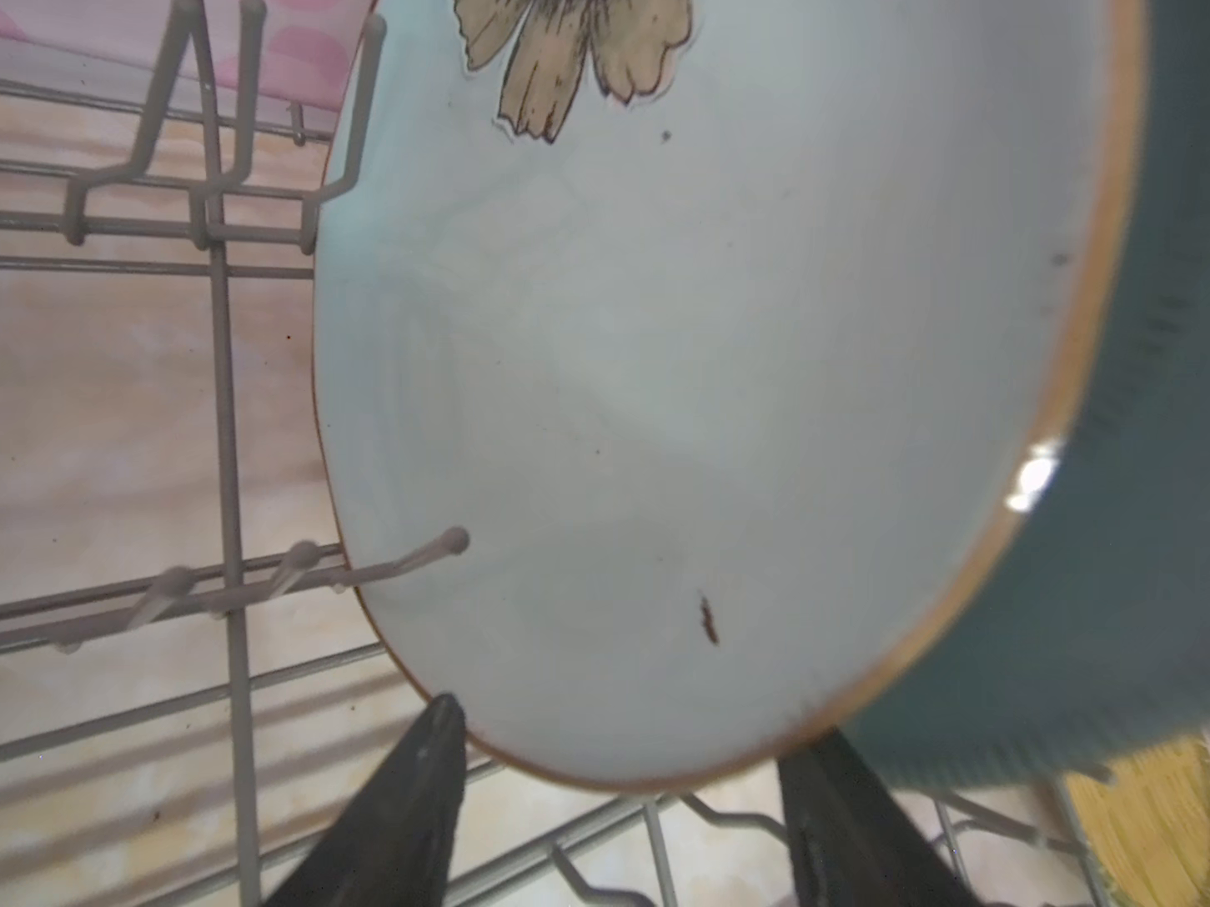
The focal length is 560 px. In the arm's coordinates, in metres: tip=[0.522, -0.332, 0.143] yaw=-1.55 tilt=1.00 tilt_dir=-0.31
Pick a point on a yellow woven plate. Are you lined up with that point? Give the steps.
Yellow woven plate: at (1153, 818)
Spot straight below the gripper: (613, 731)
Error right in the image: about 0.417 m
Error up in the image: about -0.054 m
Image right, in the arm's axes = (cos(yaw), sin(yaw)) = (cos(-1.55), sin(-1.55)) = (0.021, -1.000)
Image up, in the arm's axes = (-sin(yaw), cos(yaw)) = (1.000, 0.021)
Move = error right * image right + error up * image up = 0.417 * (0.021, -1.000) + (-0.054) * (1.000, 0.021) = (-0.045, -0.418) m
Goal = tip + move = (0.522, -0.332) + (-0.045, -0.418) = (0.477, -0.750) m
Distance to move = sqrt((-0.045)^2 + (-0.418)^2) = 0.420 m
Lined up (within 0.02 m)? 0.420 >= 0.02, so no
